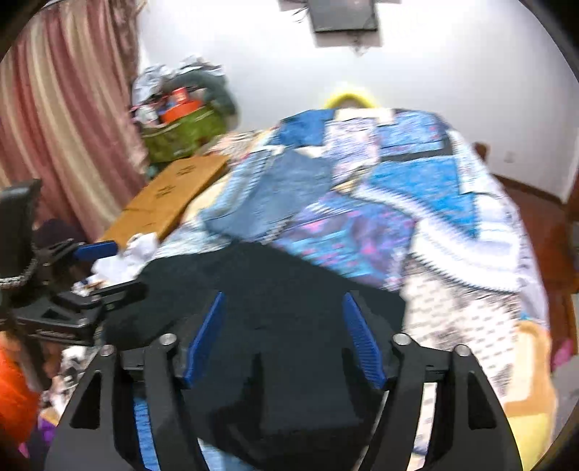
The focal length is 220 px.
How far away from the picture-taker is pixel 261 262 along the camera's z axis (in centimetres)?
26.8

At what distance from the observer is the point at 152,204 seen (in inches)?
27.07

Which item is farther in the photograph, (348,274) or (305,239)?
(305,239)

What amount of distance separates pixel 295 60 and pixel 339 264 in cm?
146.5

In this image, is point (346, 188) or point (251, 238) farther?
point (251, 238)

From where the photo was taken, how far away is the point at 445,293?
0.254 m

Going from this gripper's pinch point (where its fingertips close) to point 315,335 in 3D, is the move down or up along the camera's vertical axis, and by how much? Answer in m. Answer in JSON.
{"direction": "down", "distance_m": 0.053}

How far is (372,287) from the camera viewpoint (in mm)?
216

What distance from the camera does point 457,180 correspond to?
39.3 cm

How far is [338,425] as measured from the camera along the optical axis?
0.129 m

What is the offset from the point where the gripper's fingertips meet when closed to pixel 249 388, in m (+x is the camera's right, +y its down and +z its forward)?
(-0.031, 0.094, 0.035)

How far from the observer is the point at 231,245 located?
1.062ft

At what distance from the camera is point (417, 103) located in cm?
103.0

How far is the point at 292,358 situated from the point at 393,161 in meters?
0.575

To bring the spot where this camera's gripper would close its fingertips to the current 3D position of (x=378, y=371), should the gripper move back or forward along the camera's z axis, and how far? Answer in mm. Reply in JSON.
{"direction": "back", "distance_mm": 69}

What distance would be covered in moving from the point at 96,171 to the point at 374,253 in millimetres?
1739

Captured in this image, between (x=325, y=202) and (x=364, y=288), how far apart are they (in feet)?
0.632

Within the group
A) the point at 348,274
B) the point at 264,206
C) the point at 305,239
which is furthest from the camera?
the point at 264,206

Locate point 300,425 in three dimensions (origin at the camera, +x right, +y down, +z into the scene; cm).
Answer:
(1.4, 14.9, 13.5)

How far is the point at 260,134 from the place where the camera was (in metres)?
0.888

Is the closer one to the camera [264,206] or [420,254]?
[420,254]

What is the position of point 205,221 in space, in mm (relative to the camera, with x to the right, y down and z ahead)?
(-179, -43, 493)

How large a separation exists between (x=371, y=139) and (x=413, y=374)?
2.247ft

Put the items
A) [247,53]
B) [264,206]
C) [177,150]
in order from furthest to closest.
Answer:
[177,150]
[247,53]
[264,206]

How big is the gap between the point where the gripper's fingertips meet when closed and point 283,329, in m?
0.091

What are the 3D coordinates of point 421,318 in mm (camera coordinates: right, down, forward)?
(162, 91, 214)

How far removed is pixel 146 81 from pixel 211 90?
705mm
